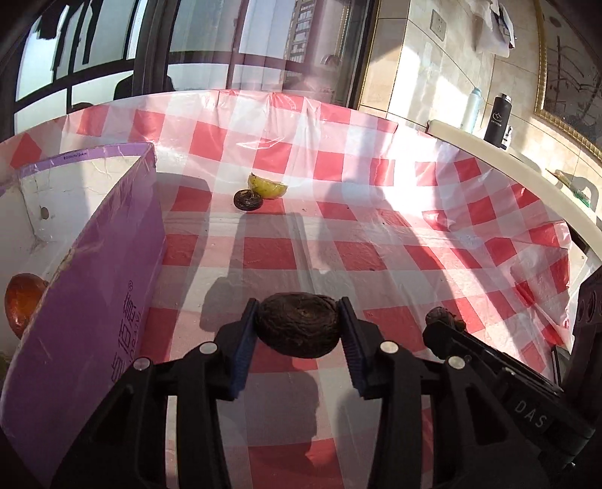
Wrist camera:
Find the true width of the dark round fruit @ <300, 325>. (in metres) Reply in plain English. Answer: For the dark round fruit @ <300, 325>, the width is 0.038 meters.
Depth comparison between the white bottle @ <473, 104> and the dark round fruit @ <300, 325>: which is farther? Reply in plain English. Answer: Between the white bottle @ <473, 104> and the dark round fruit @ <300, 325>, the greater distance from the camera belongs to the white bottle.
